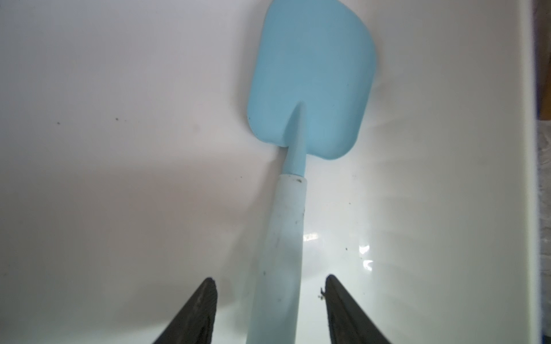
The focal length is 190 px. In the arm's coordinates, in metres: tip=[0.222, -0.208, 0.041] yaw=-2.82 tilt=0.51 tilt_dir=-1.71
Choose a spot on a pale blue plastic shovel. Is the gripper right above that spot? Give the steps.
Pale blue plastic shovel: pixel (314, 70)
Spot straight below the gripper: (270, 284)
Error right in the picture ~ 0.028 m
Error up in the picture ~ 0.106 m
Picture right, in the arm's axes = (cos(yaw), sin(yaw)) = (cos(-2.82), sin(-2.82)) = (-0.949, -0.316)
Picture up, in the arm's axes = (-sin(yaw), cos(yaw)) = (0.316, -0.949)
Move = error right * picture right + error up * picture up = 0.028 * (-0.949, -0.316) + 0.106 * (0.316, -0.949) = (0.007, -0.109) m
Target = tip + move = (0.222, -0.208) + (0.007, -0.109) = (0.229, -0.317) m
Length of the move = sqrt(0.007**2 + (-0.109)**2) = 0.109 m
Lined up (within 0.02 m)? 0.109 >= 0.02, so no
